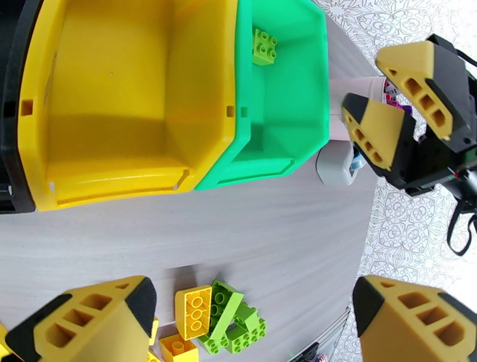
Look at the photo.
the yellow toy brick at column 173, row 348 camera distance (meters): 0.204
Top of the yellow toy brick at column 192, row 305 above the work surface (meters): 0.024
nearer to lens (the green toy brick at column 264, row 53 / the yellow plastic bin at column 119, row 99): yellow plastic bin
